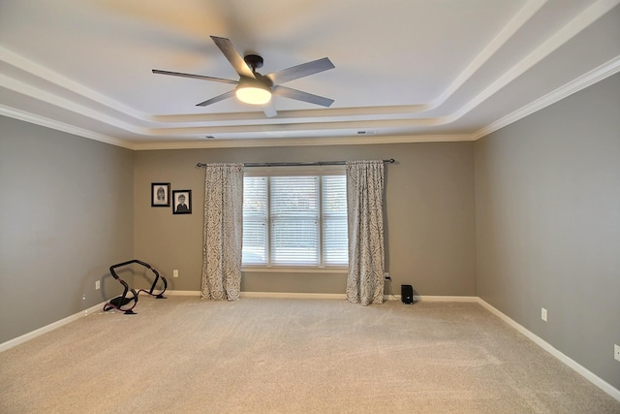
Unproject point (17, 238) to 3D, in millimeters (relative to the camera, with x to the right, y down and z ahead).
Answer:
(-3236, 343, 2863)

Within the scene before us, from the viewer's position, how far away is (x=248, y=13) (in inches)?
63.8

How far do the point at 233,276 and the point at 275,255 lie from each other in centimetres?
74

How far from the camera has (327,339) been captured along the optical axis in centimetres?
288

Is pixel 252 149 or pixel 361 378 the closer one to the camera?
pixel 361 378

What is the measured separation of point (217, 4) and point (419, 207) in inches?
141

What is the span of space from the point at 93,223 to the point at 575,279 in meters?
5.74

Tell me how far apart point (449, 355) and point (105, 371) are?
324cm

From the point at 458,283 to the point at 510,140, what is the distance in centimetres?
216

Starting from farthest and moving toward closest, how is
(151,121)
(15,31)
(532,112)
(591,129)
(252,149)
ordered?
(252,149) → (151,121) → (532,112) → (591,129) → (15,31)

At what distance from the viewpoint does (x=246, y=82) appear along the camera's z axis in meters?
1.94

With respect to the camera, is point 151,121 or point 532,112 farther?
point 151,121

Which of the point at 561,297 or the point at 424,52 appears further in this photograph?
the point at 561,297

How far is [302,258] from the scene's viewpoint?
13.9 feet

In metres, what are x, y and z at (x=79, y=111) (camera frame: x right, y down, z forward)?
(-2.58, -1.07, 2.90)

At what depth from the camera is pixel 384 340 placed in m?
2.84

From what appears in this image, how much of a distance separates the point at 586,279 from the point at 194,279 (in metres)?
4.85

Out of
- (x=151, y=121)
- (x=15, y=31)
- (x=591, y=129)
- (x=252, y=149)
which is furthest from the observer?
(x=252, y=149)

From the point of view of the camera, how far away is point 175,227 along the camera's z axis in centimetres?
440

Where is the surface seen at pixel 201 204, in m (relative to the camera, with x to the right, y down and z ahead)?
(-1.84, -0.05, 4.36)

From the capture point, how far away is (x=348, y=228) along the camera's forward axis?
4090 mm

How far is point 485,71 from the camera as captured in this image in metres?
2.20

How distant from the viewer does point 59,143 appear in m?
3.29
